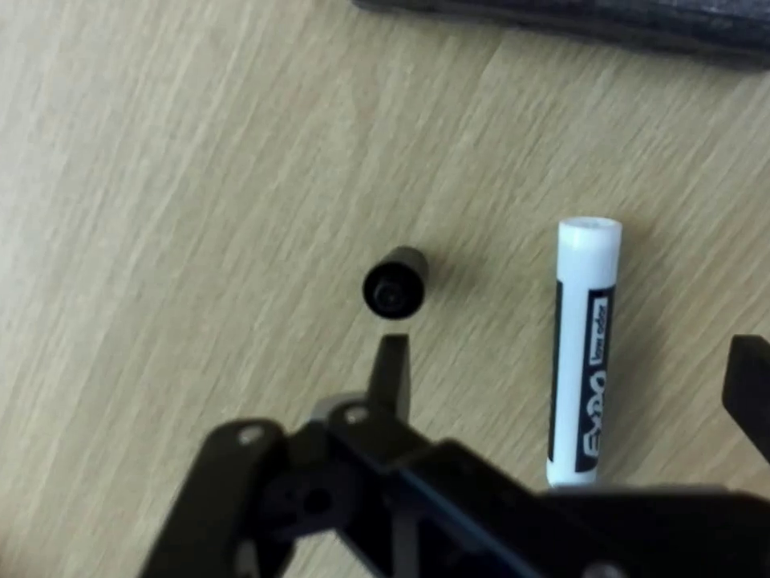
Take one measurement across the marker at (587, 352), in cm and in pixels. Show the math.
Real size ≈ 1.7 cm
Edges: (553, 351), (608, 353)
Size in the image = √((608 - 553)² + (353 - 351)²) = 55 px
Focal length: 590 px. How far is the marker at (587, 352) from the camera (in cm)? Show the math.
Distance from the camera = focal length · real size / size in the image = 590 · 1.7 / 55 = 18.2 cm
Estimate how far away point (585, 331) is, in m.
0.185
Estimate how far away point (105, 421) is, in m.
0.235
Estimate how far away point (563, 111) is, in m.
0.185
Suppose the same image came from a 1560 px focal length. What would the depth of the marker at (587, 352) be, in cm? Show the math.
Distance from the camera = focal length · real size / size in the image = 1560 · 1.7 / 55 = 48.2 cm
